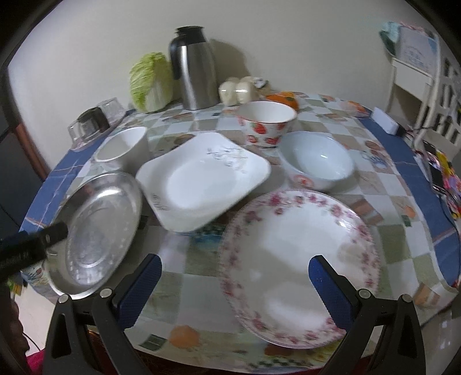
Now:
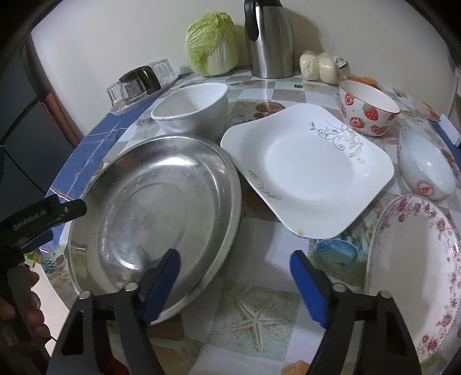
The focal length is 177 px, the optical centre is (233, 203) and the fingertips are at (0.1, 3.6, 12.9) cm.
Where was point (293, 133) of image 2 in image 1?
[194, 159]
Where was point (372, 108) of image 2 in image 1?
[258, 124]
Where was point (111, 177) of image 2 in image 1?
[71, 207]
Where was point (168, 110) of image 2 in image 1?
[108, 152]
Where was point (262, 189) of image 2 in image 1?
[157, 205]
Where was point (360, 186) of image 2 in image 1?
[237, 192]
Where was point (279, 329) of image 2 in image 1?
[170, 299]
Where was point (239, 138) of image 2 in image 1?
[150, 170]
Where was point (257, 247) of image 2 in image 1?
[155, 244]
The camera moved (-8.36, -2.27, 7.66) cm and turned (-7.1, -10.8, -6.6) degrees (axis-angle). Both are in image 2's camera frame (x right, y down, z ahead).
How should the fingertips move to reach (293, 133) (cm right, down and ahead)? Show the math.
Same point in image 1: (194, 159)
Lens distortion: too large to triangulate
Depth ~ 21.6 cm
Right of the camera ~ 8.1 cm
Down from the camera ~ -9.3 cm
From the fingertips = (right, down, depth) - fingertips = (8.1, -9.3, 21.6) - (0.1, 3.6, 12.9) = (8.0, -12.9, 8.7) cm
Is that point where the fingertips would close? no
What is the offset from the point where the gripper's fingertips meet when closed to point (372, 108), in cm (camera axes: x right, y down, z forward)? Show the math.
Same point in image 1: (258, 124)
Lens distortion: too large to triangulate
Depth ~ 15.9 cm
Right of the camera ~ 18.8 cm
Down from the camera ~ -12.8 cm
From the fingertips = (right, down, depth) - fingertips = (18.8, -12.8, 15.9) - (0.1, 3.6, 12.9) = (18.7, -16.4, 3.0) cm
Is that point where the fingertips would close? no
